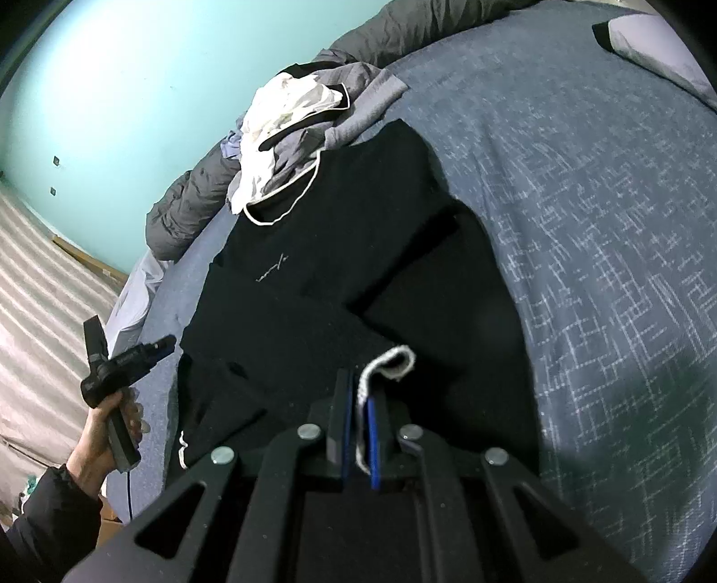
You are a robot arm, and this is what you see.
I want the one farther from the camera, the spot at pixel column 465, row 213 or the spot at pixel column 287, row 287. Answer: the spot at pixel column 287, row 287
The spot at pixel column 215, row 364 vs the spot at pixel column 573, row 404: is the first one farther from the camera? Answer: yep
From the camera, how far is the spot at pixel column 307, row 474? I need it in centimeters. Answer: approximately 6.0 centimetres
Range to the spot at pixel column 321, row 334? I need it in centimeters. Answer: approximately 18.2 centimetres
Determine the distance from the spot at pixel column 253, row 317 to the spot at pixel column 321, row 334. I need it in centimeters. Answer: approximately 10.9 centimetres
What's the depth of the spot at pixel column 253, row 317 in this frame? I need it in centimeters. Answer: approximately 25.8 centimetres
What distance separates the spot at pixel column 573, row 404 from the spot at pixel column 465, row 213? I need it in centimeters. Answer: approximately 12.9 centimetres
Distance between the spot at pixel column 215, row 364 and the spot at pixel column 307, row 474 please
I need it in centimeters. Answer: approximately 25.8 centimetres
